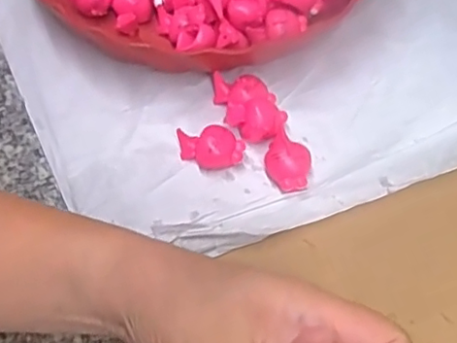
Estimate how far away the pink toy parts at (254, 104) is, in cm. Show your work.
Opposite edges: (216, 72), (261, 142)
True size ≈ 4.9 cm
Size in the image = √((261 − 216)² + (142 − 72)²) = 83 px
Focal length ≈ 610 px
Distance = focal length × true size / size in the image = 610 × 4.9 / 83 = 36.0 cm
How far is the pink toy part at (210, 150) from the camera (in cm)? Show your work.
Opposite edges: (178, 146), (245, 146)
True size ≈ 3.8 cm
Size in the image = 245 − 178 = 67 px
Distance = focal length × true size / size in the image = 610 × 3.8 / 67 = 34.6 cm
